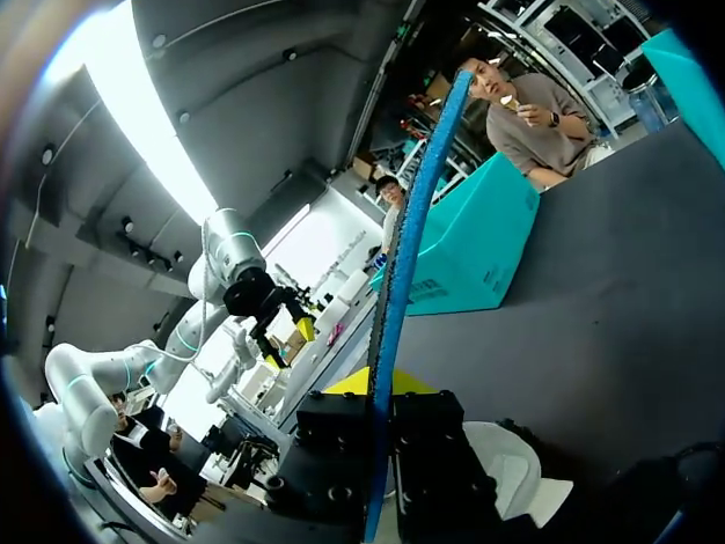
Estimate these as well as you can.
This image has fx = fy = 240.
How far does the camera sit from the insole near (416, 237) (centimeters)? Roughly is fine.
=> 8
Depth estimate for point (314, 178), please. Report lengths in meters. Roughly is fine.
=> 5.09
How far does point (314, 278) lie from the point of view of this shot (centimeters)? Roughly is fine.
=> 470
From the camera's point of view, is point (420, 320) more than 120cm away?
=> no
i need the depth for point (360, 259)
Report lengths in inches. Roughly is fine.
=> 185
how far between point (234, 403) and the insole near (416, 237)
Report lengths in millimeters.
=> 2073
